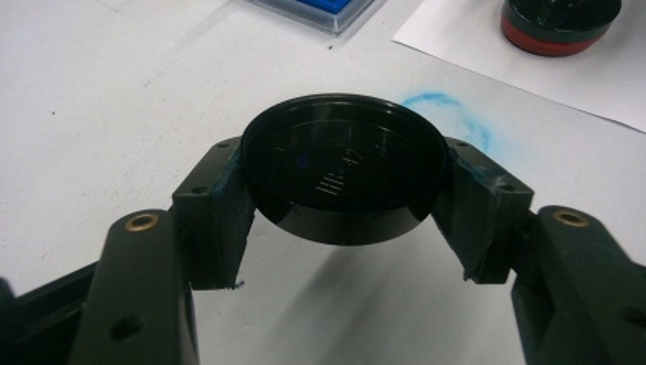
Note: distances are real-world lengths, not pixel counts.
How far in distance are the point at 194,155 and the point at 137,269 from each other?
0.384 feet

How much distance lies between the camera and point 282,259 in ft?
0.453

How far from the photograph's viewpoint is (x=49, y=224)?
0.157m

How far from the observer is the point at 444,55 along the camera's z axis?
185 mm

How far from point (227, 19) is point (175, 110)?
80 mm

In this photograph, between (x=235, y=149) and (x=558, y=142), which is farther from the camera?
(x=558, y=142)

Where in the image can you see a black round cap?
(343, 163)

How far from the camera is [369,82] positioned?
18.0 centimetres

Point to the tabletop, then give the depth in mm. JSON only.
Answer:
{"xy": [90, 114], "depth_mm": 190}

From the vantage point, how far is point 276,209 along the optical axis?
0.085 metres

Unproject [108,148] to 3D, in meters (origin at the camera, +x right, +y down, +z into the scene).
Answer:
(-0.115, -0.019, 0.176)

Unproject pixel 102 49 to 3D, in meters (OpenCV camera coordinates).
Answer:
(-0.147, -0.089, 0.218)

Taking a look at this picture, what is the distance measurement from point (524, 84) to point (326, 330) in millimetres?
155

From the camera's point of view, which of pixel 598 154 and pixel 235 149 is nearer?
pixel 235 149

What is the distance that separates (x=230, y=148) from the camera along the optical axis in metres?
0.098

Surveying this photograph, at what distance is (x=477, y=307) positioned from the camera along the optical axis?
4.81 inches

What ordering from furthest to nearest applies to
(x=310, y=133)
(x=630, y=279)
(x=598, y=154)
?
(x=598, y=154) → (x=310, y=133) → (x=630, y=279)

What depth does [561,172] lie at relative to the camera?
14.4 centimetres

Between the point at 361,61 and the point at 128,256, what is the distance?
0.162 meters
